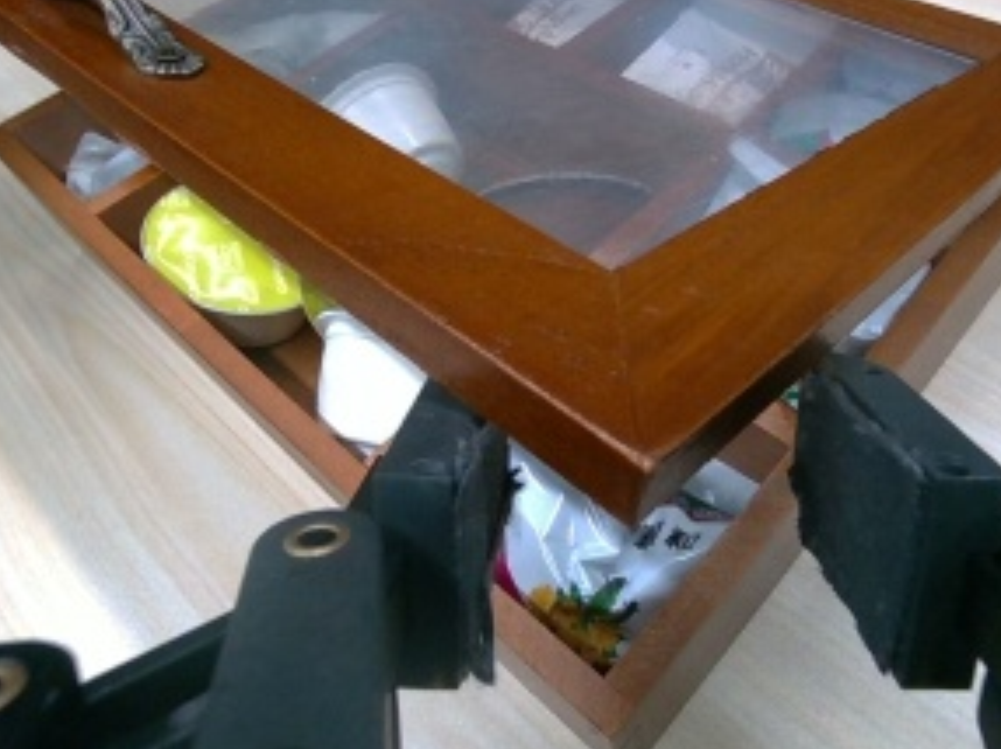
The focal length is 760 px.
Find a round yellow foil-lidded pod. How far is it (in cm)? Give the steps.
Position in the image: (197, 250)
Edges: (154, 205), (292, 334)
Size in the image = sqrt((292 - 154)**2 + (334 - 205)**2) = 189 px
Real size ~ 5.1 cm
Depth = focal length * real size / size in the image = 760 * 5.1 / 189 = 20.5 cm
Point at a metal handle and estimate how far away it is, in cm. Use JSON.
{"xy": [162, 57], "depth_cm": 13.0}
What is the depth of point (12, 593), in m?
0.197
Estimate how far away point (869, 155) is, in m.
0.134
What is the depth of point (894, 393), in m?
0.083
